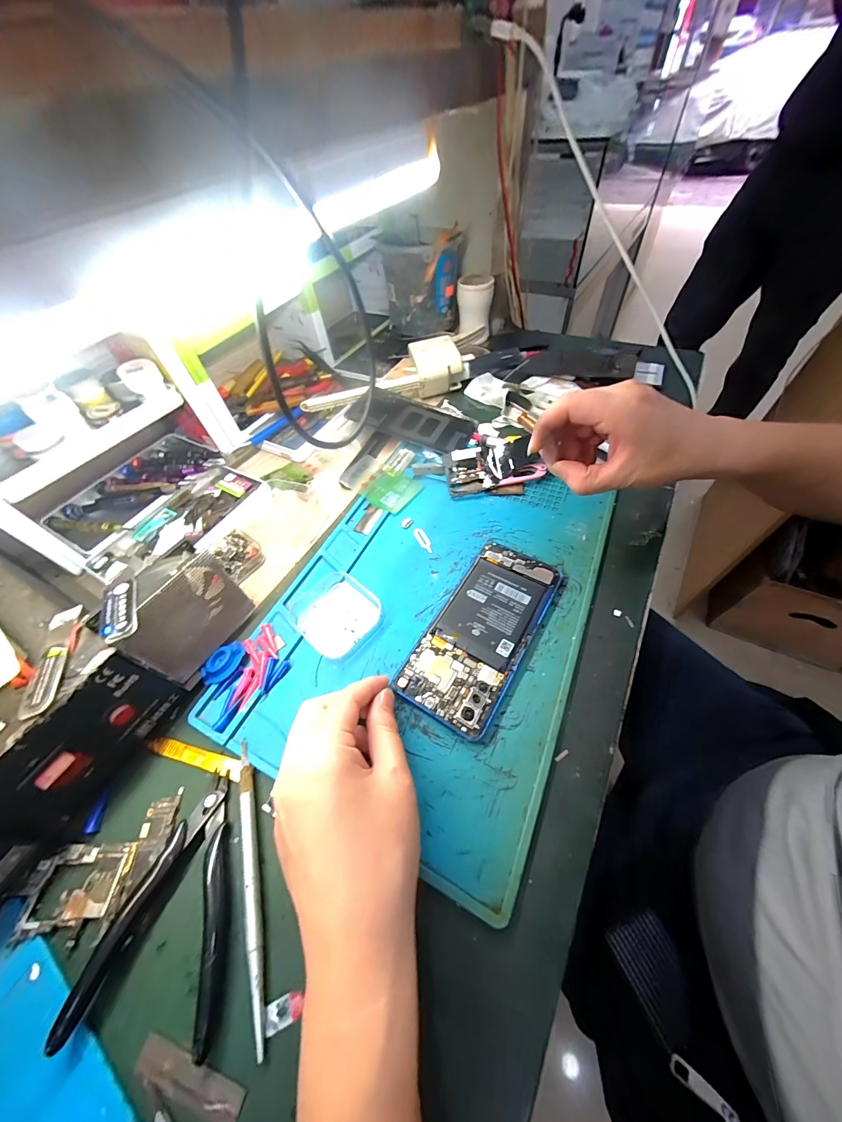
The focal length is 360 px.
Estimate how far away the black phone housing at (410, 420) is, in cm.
44.6
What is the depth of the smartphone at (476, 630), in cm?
28.7
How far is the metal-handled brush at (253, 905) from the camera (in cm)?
21.0
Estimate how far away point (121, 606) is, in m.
0.22
